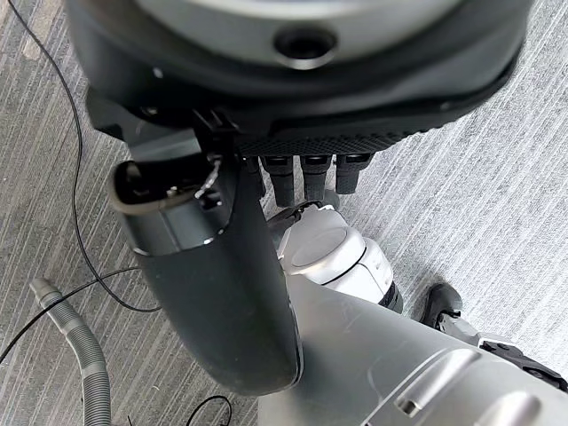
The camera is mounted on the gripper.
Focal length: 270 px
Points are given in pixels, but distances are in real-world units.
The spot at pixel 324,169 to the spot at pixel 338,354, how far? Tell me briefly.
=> It's about 9.0 centimetres.
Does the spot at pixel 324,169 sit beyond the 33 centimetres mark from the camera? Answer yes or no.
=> No.
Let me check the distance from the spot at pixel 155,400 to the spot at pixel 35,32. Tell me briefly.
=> I get 86.3 centimetres.
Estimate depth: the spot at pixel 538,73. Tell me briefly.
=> It's 49.6 centimetres away.
